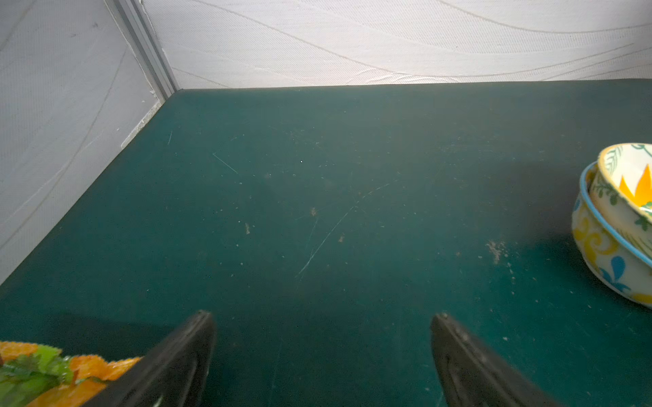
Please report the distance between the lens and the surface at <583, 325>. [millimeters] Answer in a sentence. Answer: In camera coordinates, the surface at <583, 325> has a depth of 149 mm.
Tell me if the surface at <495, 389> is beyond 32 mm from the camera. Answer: yes
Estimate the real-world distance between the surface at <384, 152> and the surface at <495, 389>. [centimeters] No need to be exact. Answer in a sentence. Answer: The direct distance between the surface at <384, 152> and the surface at <495, 389> works out to 23 cm.
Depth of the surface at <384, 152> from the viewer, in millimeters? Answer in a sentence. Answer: The estimated depth of the surface at <384, 152> from the camera is 270 mm.
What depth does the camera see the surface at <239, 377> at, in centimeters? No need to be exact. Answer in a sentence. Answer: The estimated depth of the surface at <239, 377> from the camera is 14 cm.
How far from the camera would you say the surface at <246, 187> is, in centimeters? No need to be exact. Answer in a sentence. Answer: The camera sees the surface at <246, 187> at a depth of 24 cm.
